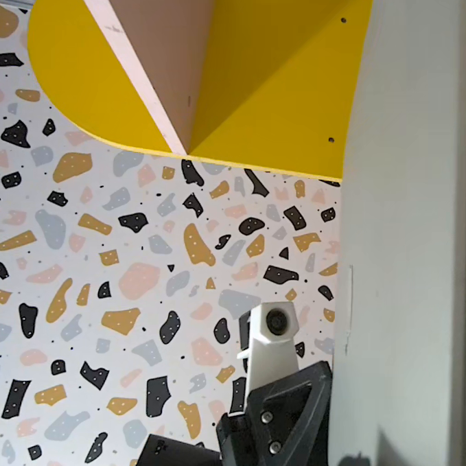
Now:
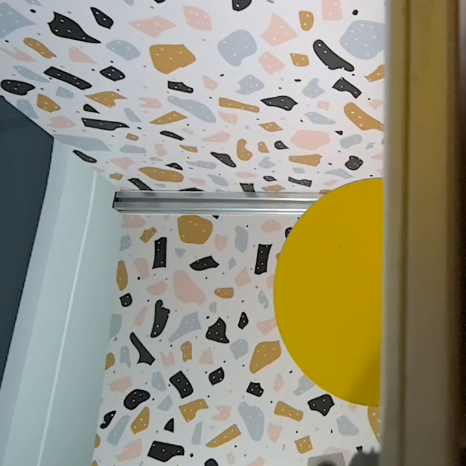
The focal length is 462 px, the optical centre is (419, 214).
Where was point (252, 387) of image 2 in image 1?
[54, 196]
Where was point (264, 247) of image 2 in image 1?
hidden
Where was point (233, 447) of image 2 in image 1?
[26, 252]
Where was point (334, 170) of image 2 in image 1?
out of view
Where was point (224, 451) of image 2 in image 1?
[14, 255]
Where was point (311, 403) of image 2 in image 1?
[122, 220]
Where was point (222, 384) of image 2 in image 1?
[18, 189]
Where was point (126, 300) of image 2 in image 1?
out of view
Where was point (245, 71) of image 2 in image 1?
out of view
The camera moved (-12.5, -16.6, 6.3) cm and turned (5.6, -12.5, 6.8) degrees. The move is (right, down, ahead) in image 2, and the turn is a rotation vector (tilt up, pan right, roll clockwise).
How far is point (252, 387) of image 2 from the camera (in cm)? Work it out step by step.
In image 1: (54, 196)
Lens distortion: small, but non-square pixels can throw off triangulation
Estimated depth ≈ 79.5 cm
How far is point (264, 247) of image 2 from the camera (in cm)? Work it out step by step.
In image 1: hidden, so can't triangulate
Estimated depth ≈ 85.0 cm
